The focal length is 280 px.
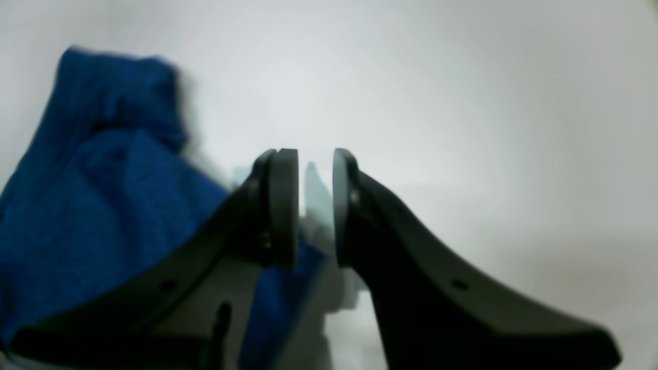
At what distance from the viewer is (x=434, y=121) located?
164 mm

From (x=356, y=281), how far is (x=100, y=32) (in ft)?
0.759

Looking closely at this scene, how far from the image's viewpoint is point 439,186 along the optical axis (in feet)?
0.532

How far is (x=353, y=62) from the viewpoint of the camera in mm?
170

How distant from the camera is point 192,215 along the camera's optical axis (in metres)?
0.153

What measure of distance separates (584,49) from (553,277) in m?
0.132

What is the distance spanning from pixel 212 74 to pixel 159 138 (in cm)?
5.1

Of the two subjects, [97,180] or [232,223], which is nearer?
[232,223]

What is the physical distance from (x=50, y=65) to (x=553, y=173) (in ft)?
1.071

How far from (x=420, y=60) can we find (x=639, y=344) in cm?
19.7

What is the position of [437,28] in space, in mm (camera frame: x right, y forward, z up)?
(65, 167, 93)

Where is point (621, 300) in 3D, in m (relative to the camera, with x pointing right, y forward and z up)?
(0.161, 0.152, -0.063)

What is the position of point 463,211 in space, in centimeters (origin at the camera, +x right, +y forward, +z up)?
(7.7, 16.0, -1.5)

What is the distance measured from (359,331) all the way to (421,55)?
0.165m

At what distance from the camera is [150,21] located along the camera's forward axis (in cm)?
18.2

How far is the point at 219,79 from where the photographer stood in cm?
17.6

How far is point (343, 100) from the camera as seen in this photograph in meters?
0.169

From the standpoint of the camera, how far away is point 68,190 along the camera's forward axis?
0.156m

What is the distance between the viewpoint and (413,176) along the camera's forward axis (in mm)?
163

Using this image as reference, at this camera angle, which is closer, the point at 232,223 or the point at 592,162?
the point at 232,223

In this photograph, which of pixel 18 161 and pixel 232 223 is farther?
pixel 18 161
